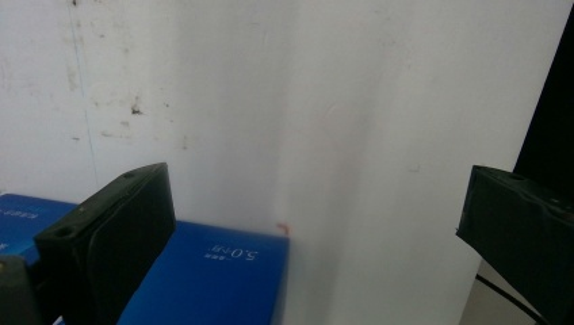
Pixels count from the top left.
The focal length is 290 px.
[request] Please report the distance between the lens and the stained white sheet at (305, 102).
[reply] 0.191 m
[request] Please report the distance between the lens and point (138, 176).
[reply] 0.079 m
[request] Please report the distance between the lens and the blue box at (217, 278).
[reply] 0.177 m
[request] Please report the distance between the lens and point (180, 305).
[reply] 0.157 m
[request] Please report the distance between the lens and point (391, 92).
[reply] 0.183 m
